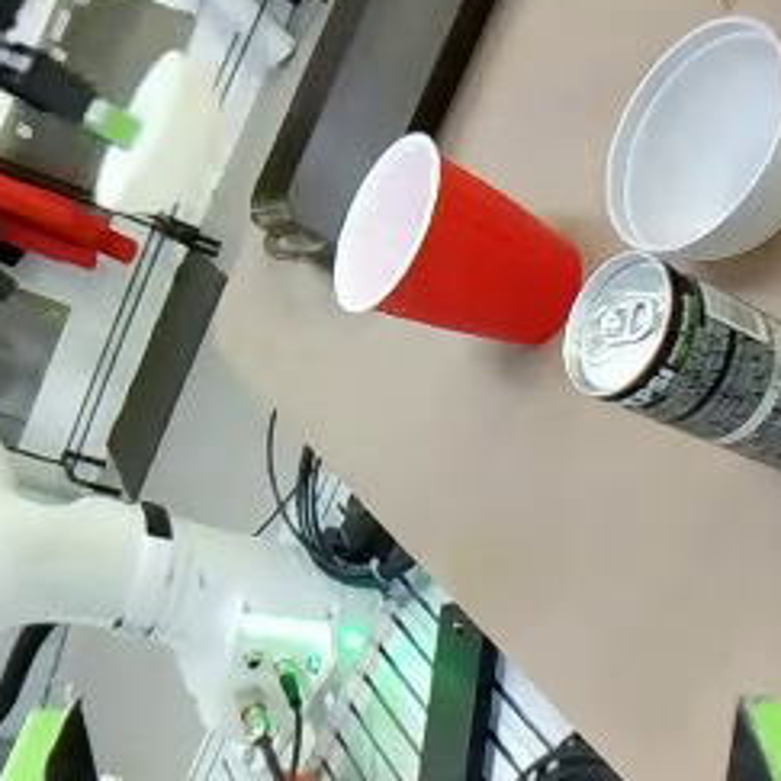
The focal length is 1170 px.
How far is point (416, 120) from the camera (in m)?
0.807
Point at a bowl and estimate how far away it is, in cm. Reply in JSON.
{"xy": [718, 136], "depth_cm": 52.9}
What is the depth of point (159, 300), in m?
4.414
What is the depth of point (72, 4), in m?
4.188
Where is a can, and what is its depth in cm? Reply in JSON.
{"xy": [660, 345], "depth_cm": 36.7}
